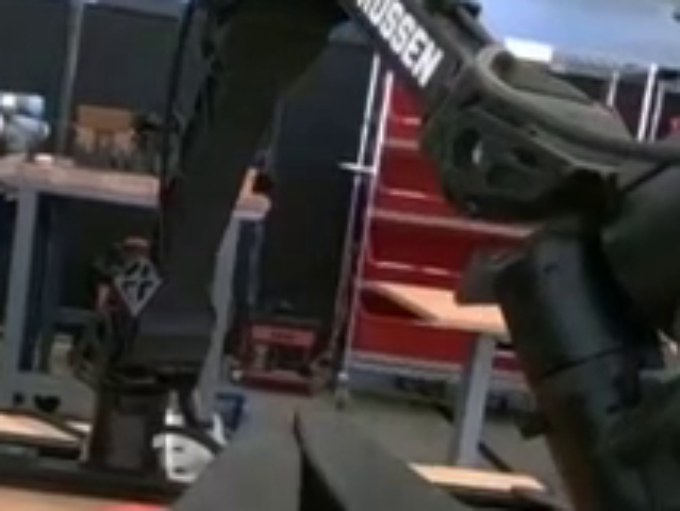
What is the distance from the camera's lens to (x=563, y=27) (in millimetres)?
4706

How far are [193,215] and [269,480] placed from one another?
24.29 inches

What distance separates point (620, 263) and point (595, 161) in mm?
44

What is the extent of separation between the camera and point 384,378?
409.4 cm

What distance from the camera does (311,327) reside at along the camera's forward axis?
3963 mm

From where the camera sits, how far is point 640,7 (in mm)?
4765

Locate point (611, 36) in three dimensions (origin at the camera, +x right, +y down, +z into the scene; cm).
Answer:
(115.5, -95.4, 474.8)

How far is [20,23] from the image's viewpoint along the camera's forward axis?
3.36 metres

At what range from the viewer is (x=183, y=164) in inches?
26.43

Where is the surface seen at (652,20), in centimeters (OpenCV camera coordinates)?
(133.7, -102.5, 477.9)

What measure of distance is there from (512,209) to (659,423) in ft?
0.33

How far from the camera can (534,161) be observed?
0.43m

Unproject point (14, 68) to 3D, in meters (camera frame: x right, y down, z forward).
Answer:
(-1.100, -0.629, 3.352)

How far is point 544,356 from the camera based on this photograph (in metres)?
0.43

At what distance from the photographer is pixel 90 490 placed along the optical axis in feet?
2.39
